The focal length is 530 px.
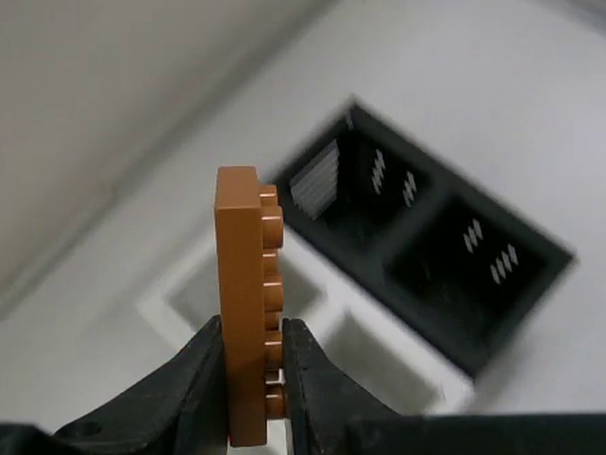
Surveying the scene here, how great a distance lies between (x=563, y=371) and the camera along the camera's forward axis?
1.429 feet

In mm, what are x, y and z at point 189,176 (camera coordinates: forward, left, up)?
(524, 112, 50)

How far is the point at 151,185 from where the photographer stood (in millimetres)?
522

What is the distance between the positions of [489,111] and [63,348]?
18.22 inches

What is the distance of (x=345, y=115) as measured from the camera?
1.284 ft

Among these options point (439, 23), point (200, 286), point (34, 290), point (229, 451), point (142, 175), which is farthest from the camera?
point (439, 23)

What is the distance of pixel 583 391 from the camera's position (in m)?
0.428

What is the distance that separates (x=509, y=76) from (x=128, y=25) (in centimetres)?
37.4

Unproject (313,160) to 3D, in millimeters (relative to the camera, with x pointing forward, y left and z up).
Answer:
(384, -7, 47)

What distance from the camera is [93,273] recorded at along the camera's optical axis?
48.3 centimetres

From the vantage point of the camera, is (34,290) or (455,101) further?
(455,101)

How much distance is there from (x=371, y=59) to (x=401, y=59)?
31mm

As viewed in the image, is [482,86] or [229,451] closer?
[229,451]

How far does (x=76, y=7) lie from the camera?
388 millimetres

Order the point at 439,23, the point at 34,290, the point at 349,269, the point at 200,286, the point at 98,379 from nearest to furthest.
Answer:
1. the point at 349,269
2. the point at 200,286
3. the point at 98,379
4. the point at 34,290
5. the point at 439,23

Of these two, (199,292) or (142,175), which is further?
(142,175)

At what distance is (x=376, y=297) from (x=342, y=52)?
341 millimetres

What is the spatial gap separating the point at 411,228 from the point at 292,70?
29.2cm

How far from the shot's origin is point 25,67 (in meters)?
0.380

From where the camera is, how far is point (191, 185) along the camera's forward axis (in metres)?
0.519

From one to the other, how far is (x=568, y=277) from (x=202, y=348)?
0.437 metres

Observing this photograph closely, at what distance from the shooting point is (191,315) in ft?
1.256

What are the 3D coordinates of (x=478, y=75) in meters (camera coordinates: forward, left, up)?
(0.565, -0.179, 0.154)
